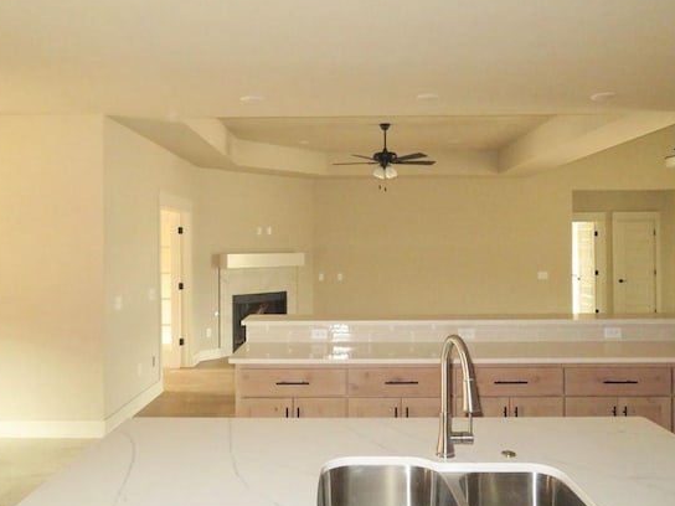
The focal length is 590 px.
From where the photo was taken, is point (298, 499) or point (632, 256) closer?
point (298, 499)

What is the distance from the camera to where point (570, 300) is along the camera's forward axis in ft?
29.6

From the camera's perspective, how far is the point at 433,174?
8754 mm

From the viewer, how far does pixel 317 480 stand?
1471 millimetres

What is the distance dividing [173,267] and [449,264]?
4179 millimetres

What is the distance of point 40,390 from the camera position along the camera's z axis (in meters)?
4.68

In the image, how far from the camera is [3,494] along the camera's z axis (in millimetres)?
3573

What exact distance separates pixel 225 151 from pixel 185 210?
2.84 ft

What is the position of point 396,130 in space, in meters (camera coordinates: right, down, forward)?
(0.72, -1.48, 7.15)

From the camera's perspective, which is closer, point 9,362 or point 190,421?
point 190,421

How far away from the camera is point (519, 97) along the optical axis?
13.5ft

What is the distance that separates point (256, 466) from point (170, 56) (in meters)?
2.36

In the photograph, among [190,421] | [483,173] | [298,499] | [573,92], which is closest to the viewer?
[298,499]

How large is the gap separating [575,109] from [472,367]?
3783mm

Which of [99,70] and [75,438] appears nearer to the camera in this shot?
[99,70]

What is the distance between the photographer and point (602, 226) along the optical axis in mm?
9610

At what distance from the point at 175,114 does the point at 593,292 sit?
7.69 meters

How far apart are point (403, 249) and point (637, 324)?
5.34 meters

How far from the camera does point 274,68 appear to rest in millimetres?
3390

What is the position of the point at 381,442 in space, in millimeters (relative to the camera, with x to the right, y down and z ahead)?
(128, 550, 1725)

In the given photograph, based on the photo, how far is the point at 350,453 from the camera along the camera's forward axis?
5.40ft

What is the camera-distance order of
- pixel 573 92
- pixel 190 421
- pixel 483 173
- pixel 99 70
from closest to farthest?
pixel 190 421
pixel 99 70
pixel 573 92
pixel 483 173

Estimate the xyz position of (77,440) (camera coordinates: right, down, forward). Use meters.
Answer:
(-2.01, 1.46, 4.60)
